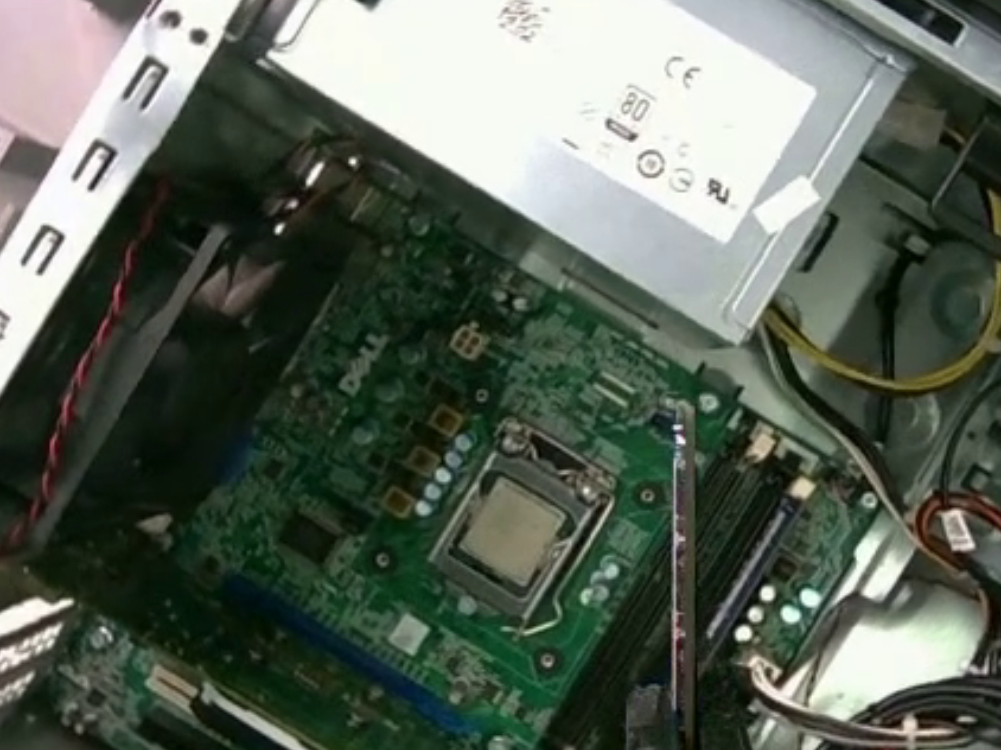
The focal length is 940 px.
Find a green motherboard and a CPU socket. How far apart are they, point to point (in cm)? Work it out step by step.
Green motherboard: at (416, 556), depth ~ 36.4 cm
CPU socket: at (537, 504), depth ~ 35.9 cm
Difference across the image ~ 5.2 cm
Depth difference = 36.4 - 35.9 = 0.5 cm
Distance = sqrt(difference across the image**2 + depth difference**2) = sqrt(5.2**2 + 0.5**2) = 5.2 cm
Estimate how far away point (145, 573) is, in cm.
33.0
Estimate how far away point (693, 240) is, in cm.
22.3
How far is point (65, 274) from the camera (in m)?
0.209
